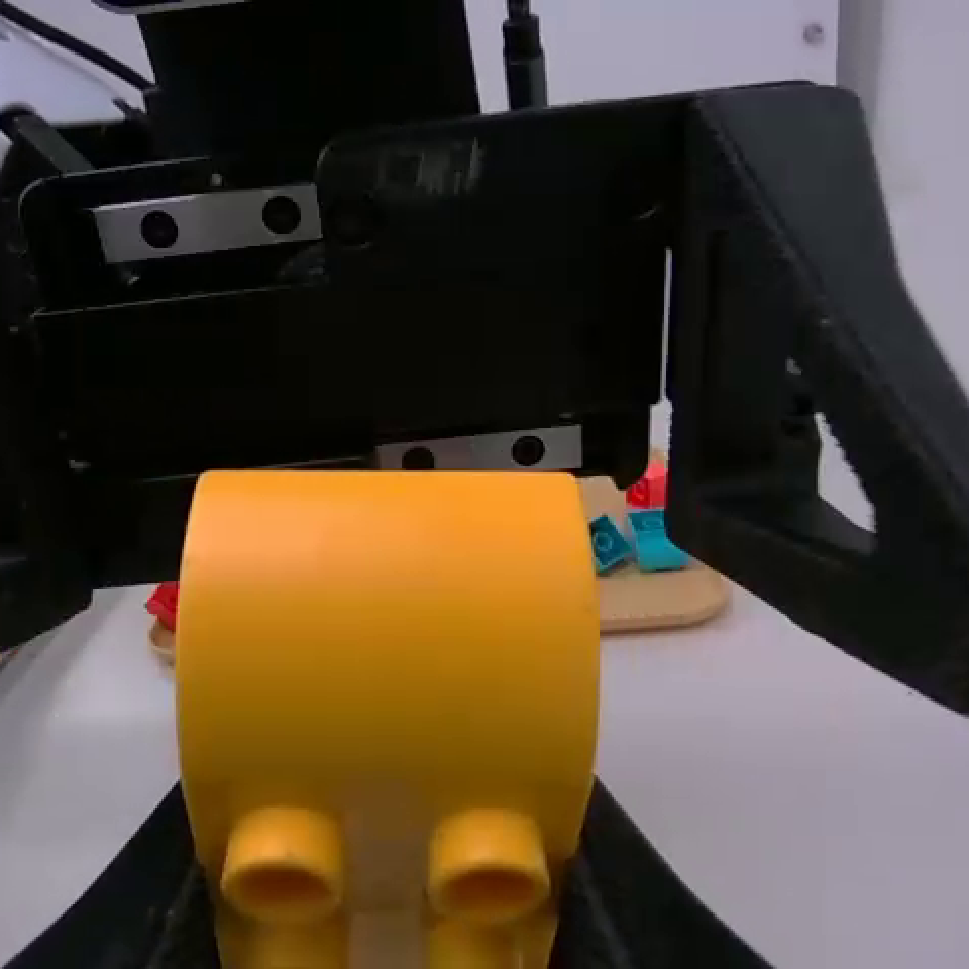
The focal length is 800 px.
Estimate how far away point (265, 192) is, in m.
0.123
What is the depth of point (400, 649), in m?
0.068
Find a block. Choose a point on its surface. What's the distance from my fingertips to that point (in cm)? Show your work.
Where the fingertips would meet: pixel (381, 784), depth ≈ 9.5 cm
Block: pixel (612, 550), depth ≈ 52.1 cm
Ahead = object depth - fingertip depth = 52.1 - 9.5 = 42.6 cm
Right of the fingertips ≈ 15.5 cm
Down from the fingertips ≈ 0.2 cm
Straight-line distance = √(ahead² + right² + down²) = √(42.6² + 15.5² + 0.2²) = 45.3 cm
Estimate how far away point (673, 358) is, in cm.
11.5
